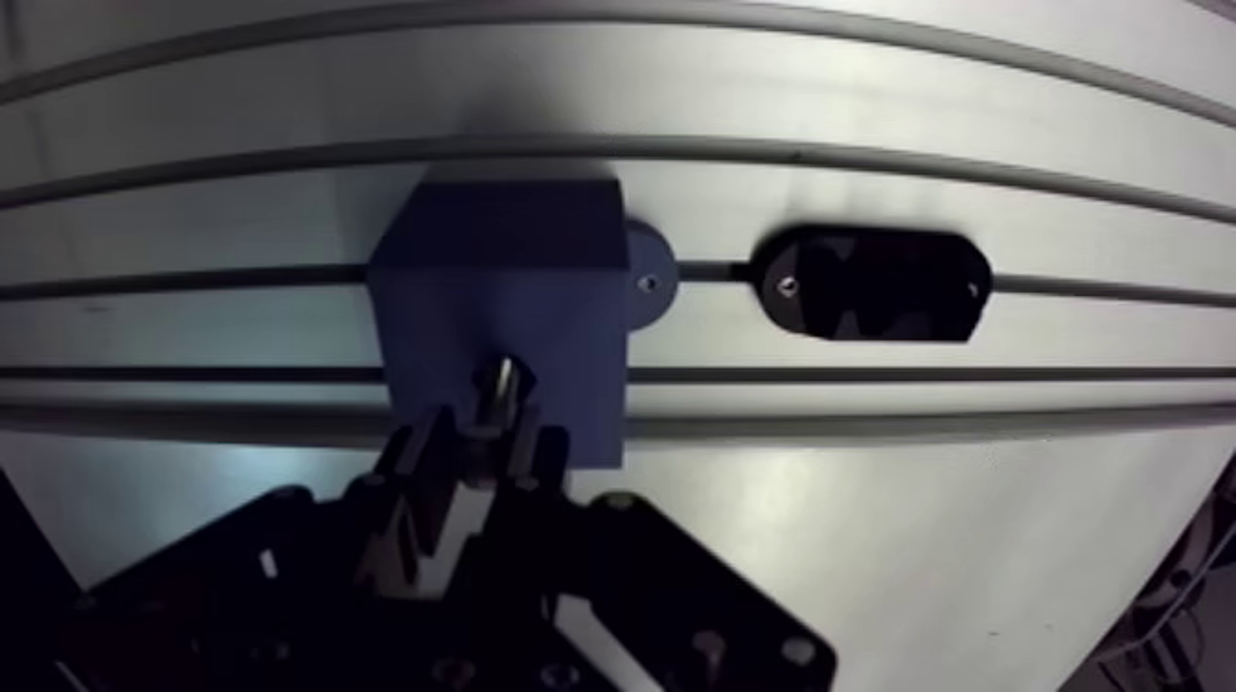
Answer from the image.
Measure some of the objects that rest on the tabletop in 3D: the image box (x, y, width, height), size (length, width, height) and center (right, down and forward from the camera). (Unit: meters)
1. black plastic part: [747, 225, 246, 117]; [0.100, 0.041, 0.034]; [0.101, -0.025, 0.254] m

